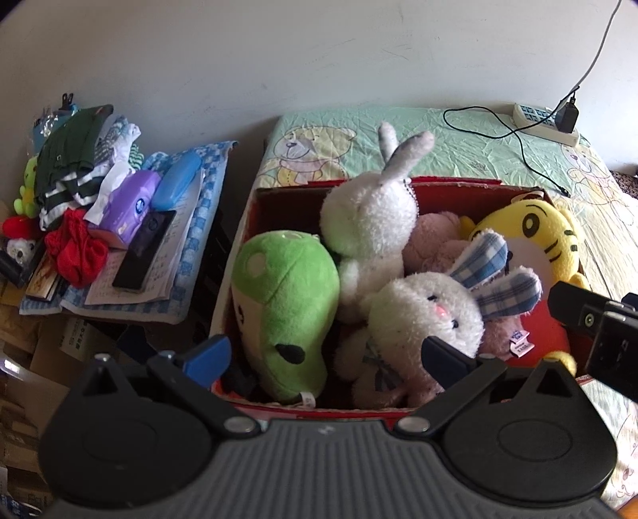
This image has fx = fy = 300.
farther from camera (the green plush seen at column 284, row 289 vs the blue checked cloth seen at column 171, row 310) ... The blue checked cloth.
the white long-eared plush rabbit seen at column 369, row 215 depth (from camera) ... 197 millimetres.
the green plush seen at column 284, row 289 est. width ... 67 millimetres.
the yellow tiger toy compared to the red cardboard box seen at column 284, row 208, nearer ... The yellow tiger toy.
